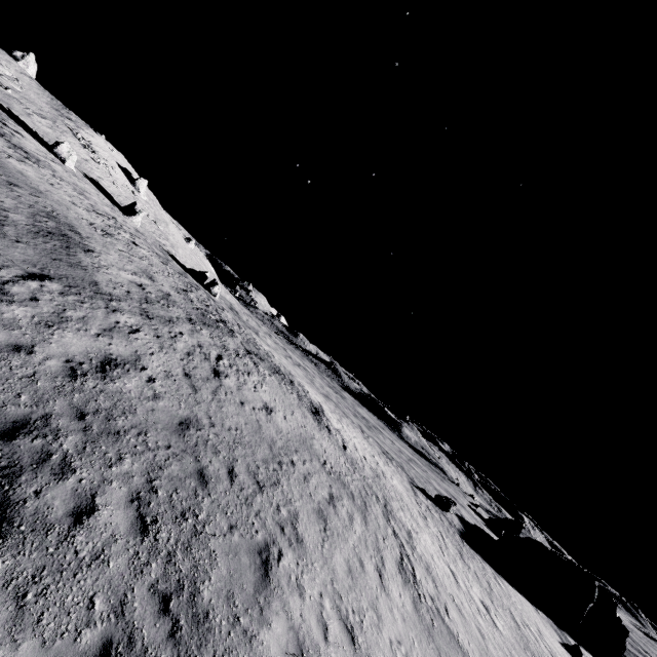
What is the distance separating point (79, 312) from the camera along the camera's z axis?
9930mm

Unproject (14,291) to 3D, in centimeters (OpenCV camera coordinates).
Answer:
(-817, -98, 855)

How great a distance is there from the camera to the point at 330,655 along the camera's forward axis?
7039 millimetres

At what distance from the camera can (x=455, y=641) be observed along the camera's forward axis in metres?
12.7

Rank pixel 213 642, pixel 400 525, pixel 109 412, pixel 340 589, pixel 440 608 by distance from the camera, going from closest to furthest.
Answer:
pixel 213 642 < pixel 109 412 < pixel 340 589 < pixel 440 608 < pixel 400 525

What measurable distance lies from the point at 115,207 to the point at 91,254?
105 feet

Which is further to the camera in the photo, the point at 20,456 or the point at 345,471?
the point at 345,471

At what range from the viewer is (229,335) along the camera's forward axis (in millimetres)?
22734

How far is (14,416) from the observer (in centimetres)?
604

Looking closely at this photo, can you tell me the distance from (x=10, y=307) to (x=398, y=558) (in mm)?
16295

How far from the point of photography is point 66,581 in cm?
462

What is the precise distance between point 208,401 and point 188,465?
11.7 feet

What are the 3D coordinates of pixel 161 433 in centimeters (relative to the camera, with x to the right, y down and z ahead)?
(-430, 271, 847)

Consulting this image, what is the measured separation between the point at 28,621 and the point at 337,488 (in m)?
11.9

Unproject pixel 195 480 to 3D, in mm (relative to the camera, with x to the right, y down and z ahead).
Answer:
(-3247, 3723, 8023)

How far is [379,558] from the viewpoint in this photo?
12656mm

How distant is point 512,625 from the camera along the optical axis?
70.0ft

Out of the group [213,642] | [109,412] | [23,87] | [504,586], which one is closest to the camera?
[213,642]

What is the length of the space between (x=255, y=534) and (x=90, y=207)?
2575 centimetres

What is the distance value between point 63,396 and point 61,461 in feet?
5.87

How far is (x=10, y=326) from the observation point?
7598 millimetres

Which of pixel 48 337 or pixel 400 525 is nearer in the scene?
pixel 48 337
